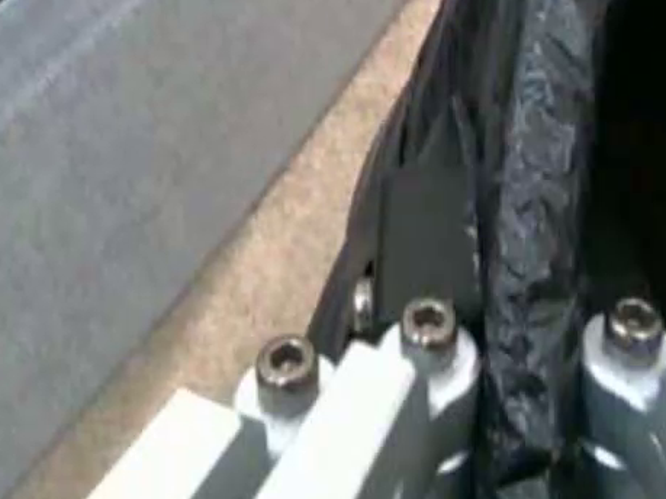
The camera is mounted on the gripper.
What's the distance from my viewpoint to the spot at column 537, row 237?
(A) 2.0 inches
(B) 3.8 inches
B
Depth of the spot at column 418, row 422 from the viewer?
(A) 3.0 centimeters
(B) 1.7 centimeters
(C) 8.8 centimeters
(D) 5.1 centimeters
C
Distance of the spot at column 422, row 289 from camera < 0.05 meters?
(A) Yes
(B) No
B
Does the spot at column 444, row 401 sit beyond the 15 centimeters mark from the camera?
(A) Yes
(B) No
B
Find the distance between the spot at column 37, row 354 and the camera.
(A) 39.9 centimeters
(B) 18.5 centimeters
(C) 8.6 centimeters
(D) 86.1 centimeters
A
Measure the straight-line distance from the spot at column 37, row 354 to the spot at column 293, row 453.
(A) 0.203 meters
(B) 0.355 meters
B
